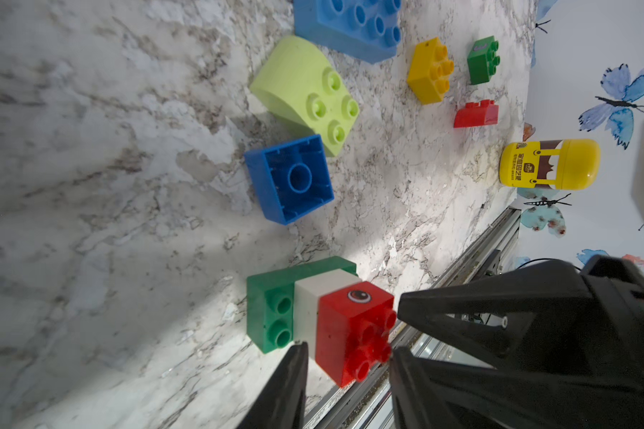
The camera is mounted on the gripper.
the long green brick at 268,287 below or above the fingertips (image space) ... above
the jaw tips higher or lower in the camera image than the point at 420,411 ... higher
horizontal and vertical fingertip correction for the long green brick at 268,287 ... 3.8 cm to the left / 0.8 cm up
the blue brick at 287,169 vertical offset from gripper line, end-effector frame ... 5.8 cm up
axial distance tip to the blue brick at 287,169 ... 4.4 cm
